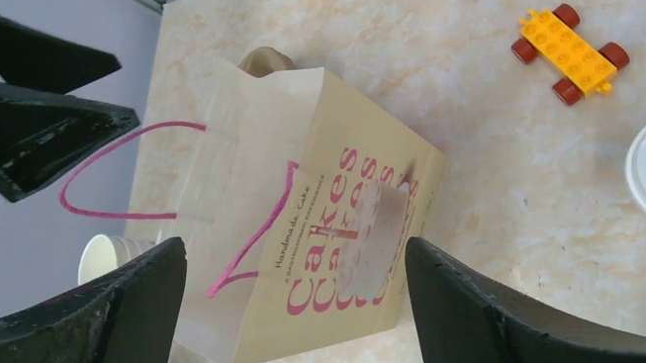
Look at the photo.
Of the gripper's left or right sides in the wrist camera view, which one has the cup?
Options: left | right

left

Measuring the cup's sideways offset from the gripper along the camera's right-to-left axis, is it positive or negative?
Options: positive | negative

positive

